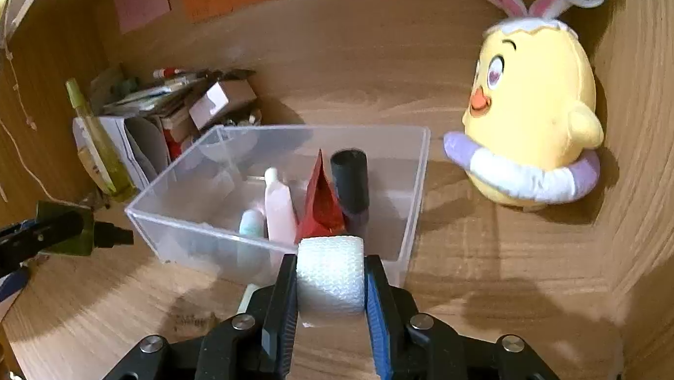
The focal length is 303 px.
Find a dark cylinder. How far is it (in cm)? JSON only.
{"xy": [351, 178], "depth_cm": 21.1}
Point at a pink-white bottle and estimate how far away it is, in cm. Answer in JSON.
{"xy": [279, 207], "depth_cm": 30.7}
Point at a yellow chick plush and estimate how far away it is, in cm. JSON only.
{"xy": [529, 119], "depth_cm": 18.9}
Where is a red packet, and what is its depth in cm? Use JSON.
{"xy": [321, 198], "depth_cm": 24.3}
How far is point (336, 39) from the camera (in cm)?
35.0
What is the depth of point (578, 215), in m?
0.232
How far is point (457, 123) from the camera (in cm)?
36.6
